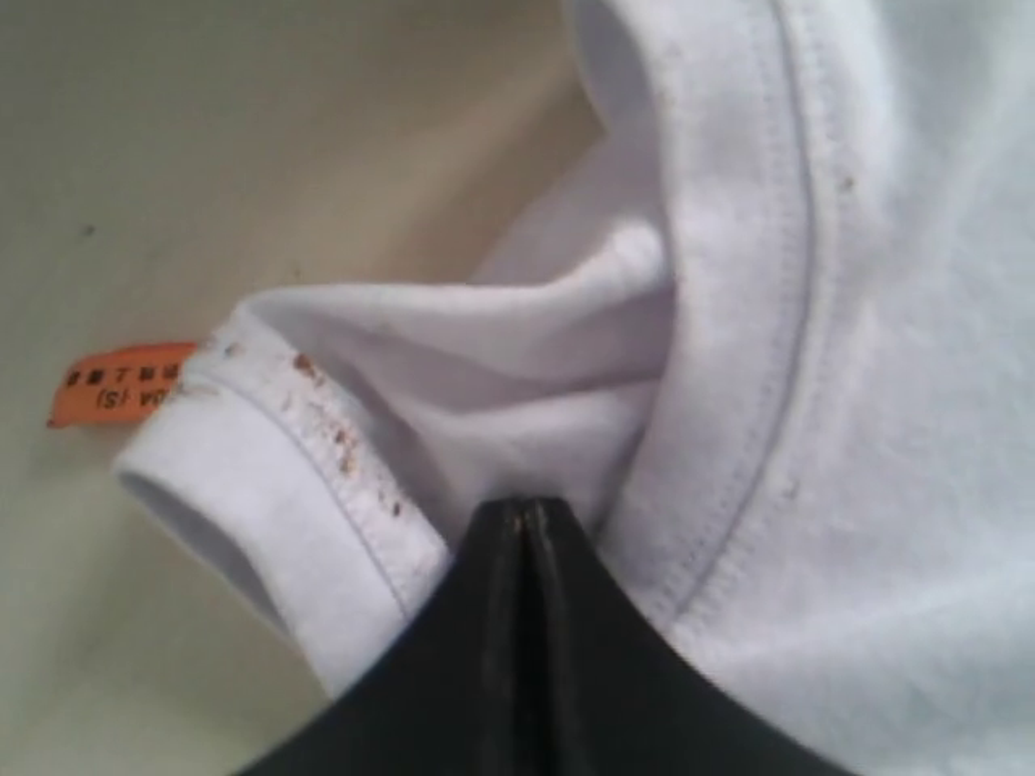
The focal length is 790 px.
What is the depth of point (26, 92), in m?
0.160
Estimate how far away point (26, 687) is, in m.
0.142
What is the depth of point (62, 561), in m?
0.144
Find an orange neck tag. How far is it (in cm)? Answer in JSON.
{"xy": [123, 379], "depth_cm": 14.7}
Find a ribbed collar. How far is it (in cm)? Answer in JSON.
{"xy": [275, 484], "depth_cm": 12.4}
